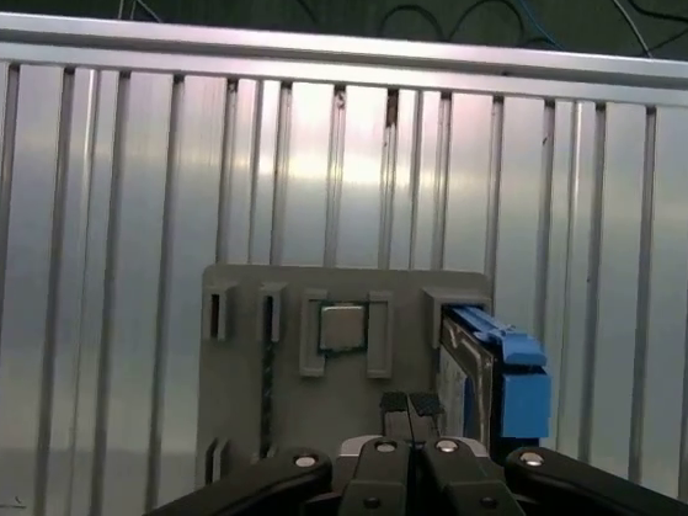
1. Told to pick the object farther left in the photo, which should the robot choose: the disk or the small chip at (342, 326)?
the small chip
2. In a horizontally flipped copy of this photo, is the small chip at (342, 326) to the left or right of the disk?
right
